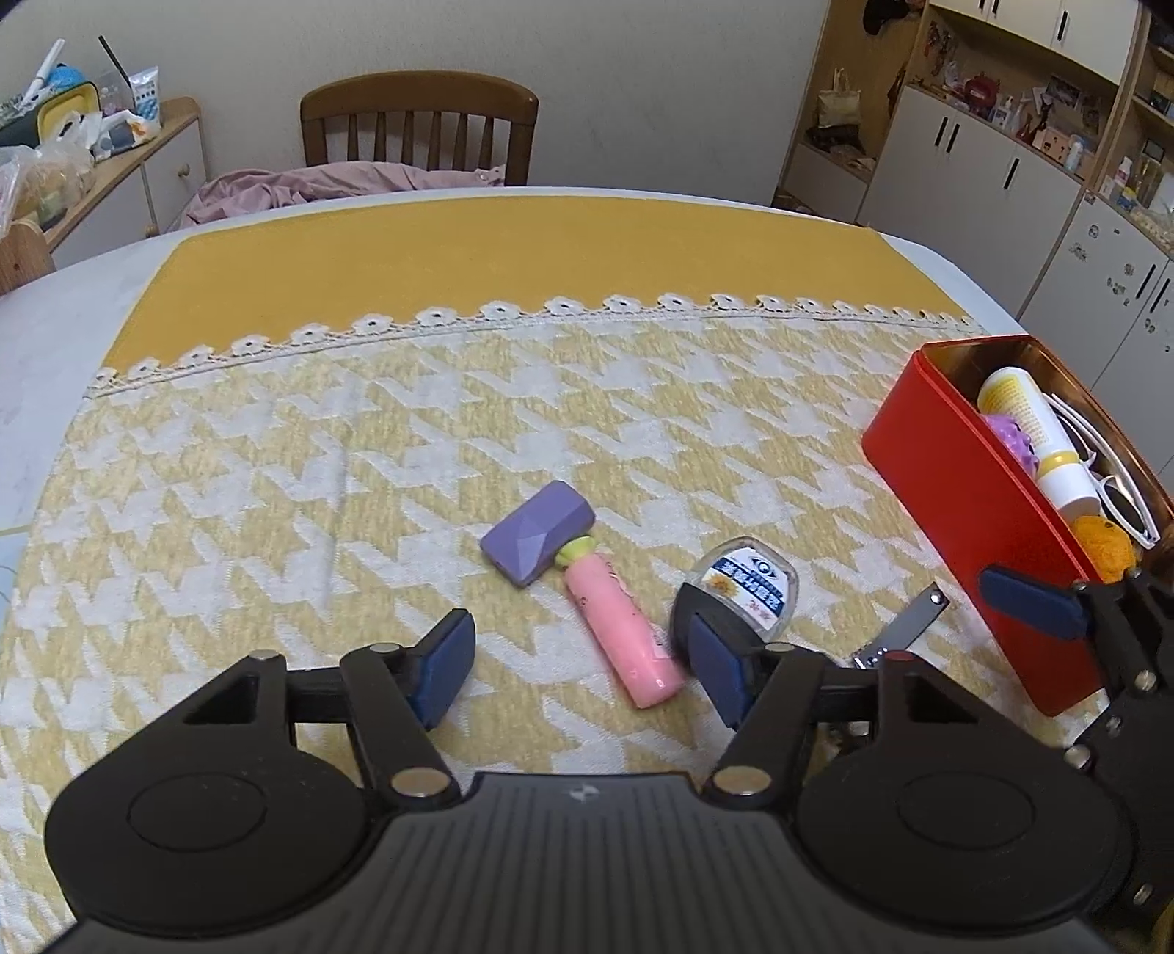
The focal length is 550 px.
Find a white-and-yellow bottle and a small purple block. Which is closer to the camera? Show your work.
White-and-yellow bottle: at (1009, 392), depth ≈ 24.8 cm
Small purple block: at (523, 544), depth ≈ 18.3 cm
Depths: 18.3 < 24.8
Answer: small purple block
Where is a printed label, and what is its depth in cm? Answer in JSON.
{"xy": [743, 574], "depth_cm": 18.1}
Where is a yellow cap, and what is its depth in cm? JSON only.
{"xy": [572, 551], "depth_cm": 18.2}
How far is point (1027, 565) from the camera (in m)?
0.174
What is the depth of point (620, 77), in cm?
87.1
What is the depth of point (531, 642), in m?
0.173
